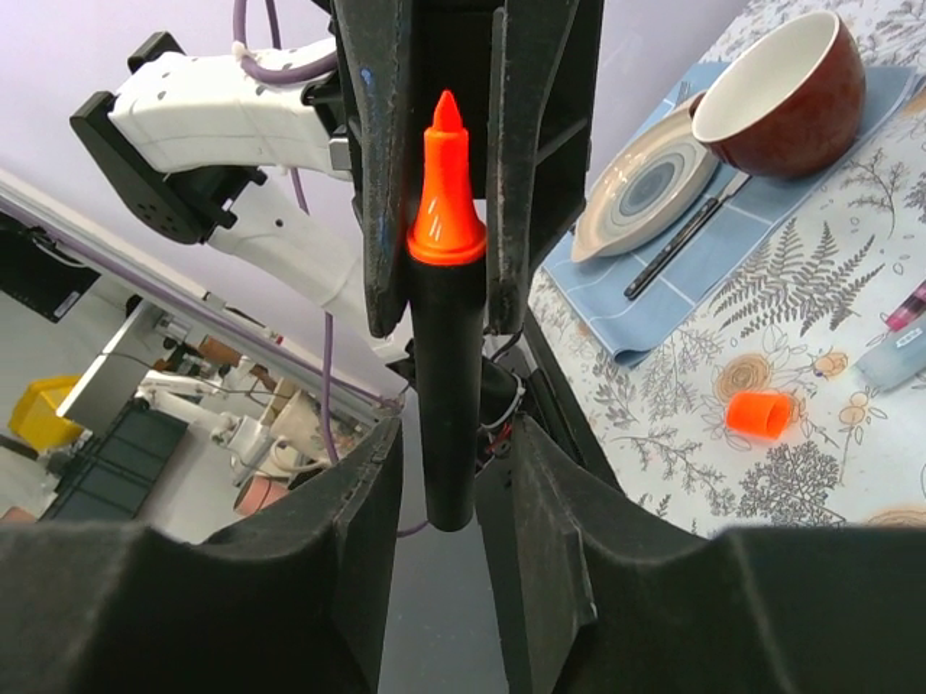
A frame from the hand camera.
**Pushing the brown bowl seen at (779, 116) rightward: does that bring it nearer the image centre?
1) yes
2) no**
2

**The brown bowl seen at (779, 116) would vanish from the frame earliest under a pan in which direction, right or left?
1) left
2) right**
1

